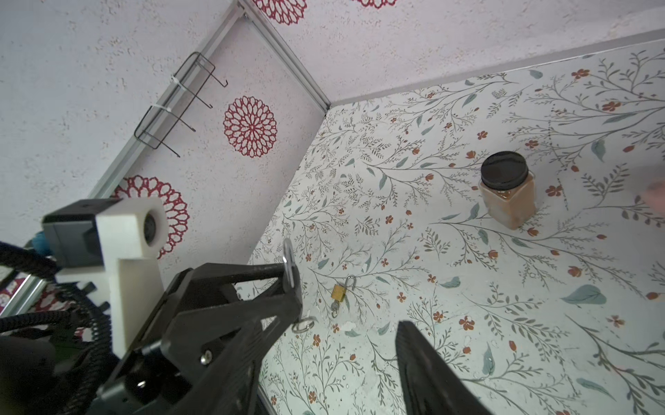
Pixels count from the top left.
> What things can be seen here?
Jar, small padlock, wall hooks, robot grippers, floral surface.
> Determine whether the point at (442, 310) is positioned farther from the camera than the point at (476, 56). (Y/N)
N
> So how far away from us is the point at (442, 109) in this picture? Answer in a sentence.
Seen from the camera, the point at (442, 109) lies at a depth of 49.2 cm.
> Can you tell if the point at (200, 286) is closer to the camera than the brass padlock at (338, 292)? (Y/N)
Y
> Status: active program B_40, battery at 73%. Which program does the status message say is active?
The active program is B_40.
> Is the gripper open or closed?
The gripper is open.
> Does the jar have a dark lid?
Yes, the lid on the jar is dark.
